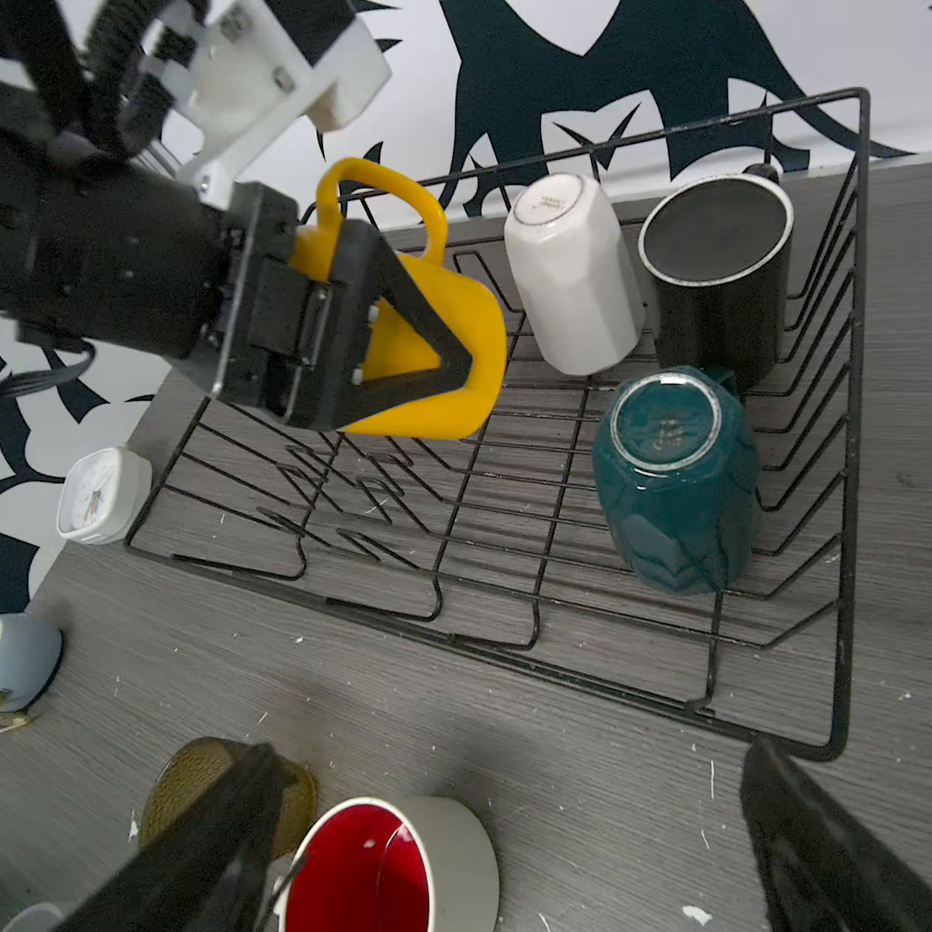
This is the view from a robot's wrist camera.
To keep the teal mug at (674, 444) in view, which half of the photo should you cover, the left or right?
Left.
In this photo, which way should my eyes move to go from the black mug at (715, 234) to the yellow mug at (446, 415), left or right?
Left.
To touch the teal mug at (674, 444) and then the yellow mug at (446, 415), should the gripper travel to the right or left?
Left.
Which would a vertical shutter slit moving right-to-left across the frame expose last, the white mug at (565, 247) or the black mug at (715, 234)?
The white mug.
